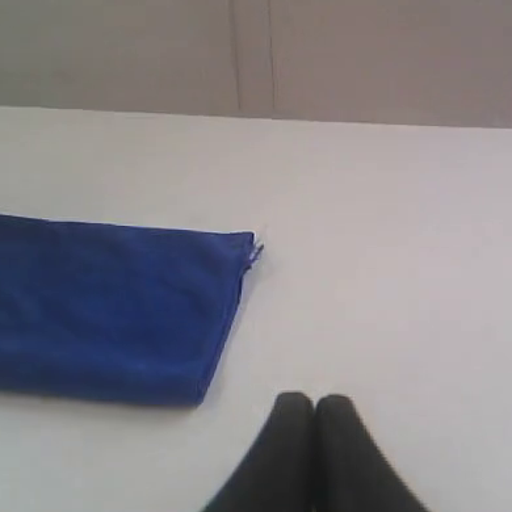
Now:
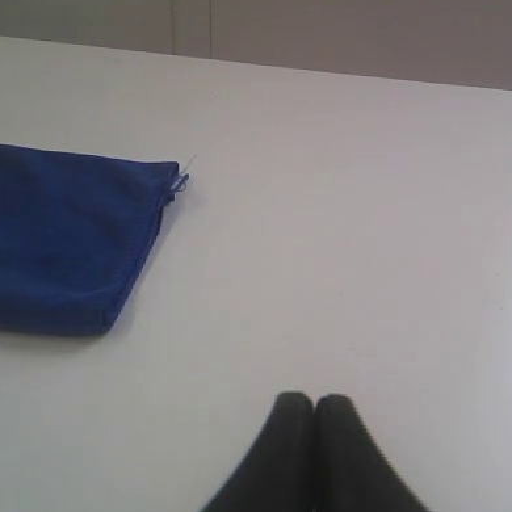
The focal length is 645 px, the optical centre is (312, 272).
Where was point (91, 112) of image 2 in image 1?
[172, 183]
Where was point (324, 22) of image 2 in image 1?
[381, 70]
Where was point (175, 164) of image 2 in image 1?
[250, 234]
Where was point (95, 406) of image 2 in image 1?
[195, 474]
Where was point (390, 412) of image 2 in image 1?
[459, 477]
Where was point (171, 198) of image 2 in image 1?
[249, 267]
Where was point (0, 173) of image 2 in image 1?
[100, 252]
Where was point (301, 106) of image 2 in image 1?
[363, 164]
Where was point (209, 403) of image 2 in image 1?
hidden
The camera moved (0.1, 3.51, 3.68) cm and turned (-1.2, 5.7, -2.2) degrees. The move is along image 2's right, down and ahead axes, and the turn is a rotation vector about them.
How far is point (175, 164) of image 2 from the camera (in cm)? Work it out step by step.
In image 1: (250, 234)
Lens distortion: small
Corrected for the turn = (250, 234) rotated by (1.2, -5.7, 2.2) degrees = (186, 216)
Parallax in y = 216 - 164 = 52 px
Pixels from centre = 216 - 272 = -56 px
Depth = (focal length * move down - pixels from centre * move ahead) / parallax = (645 * 3.51 - (-56) * 3.68) / 52 = (2263.95 - (-206.08)) / 52 = 2470.03 / 52 = 47.5 cm
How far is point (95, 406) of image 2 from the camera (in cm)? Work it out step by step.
In image 1: (195, 474)
Lens distortion: small
Corrected for the turn = (195, 474) rotated by (1.2, -5.7, 2.2) degrees = (121, 458)
Parallax in y = 458 - 406 = 52 px
Pixels from centre = 458 - 272 = 186 px
Depth = (focal length * move down - pixels from centre * move ahead) / parallax = (645 * 3.51 - 186 * 3.68) / 52 = (2263.95 - 684.48) / 52 = 1579.47 / 52 = 30.4 cm
